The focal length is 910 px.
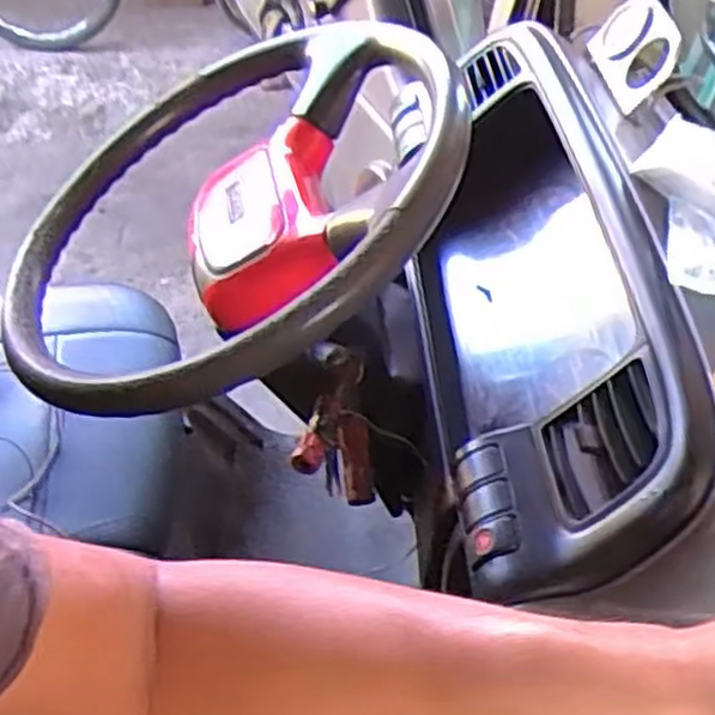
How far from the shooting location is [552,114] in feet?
2.605

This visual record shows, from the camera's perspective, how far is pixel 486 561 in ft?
1.869

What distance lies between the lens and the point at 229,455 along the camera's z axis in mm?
1325

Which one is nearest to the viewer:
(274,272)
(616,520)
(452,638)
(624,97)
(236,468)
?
(452,638)

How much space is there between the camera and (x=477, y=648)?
38.7 cm

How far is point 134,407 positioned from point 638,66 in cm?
54.4

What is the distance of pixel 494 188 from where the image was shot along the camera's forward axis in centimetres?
88.3

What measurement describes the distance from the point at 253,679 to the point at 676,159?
473mm

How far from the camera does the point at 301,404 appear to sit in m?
0.787

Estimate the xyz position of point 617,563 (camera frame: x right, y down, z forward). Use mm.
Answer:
(152, 120, 534)

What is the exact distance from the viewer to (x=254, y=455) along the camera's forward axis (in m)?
1.344

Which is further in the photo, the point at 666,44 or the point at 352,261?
the point at 666,44

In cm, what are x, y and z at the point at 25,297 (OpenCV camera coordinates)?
(-26.6, -4.8, 72.9)

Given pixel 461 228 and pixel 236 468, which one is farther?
pixel 236 468

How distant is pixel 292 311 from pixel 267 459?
827 millimetres

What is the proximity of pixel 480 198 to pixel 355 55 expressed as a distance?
0.194 metres

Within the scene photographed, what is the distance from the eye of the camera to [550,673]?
0.375 metres

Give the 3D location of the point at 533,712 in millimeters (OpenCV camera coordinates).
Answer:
(72, 145, 376)

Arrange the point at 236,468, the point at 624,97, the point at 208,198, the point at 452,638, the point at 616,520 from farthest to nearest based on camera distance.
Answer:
1. the point at 236,468
2. the point at 624,97
3. the point at 208,198
4. the point at 616,520
5. the point at 452,638

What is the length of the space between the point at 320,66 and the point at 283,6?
34.69 inches

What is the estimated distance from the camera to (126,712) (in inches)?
15.36

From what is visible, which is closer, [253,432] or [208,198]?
[208,198]

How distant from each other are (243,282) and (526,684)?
0.391m
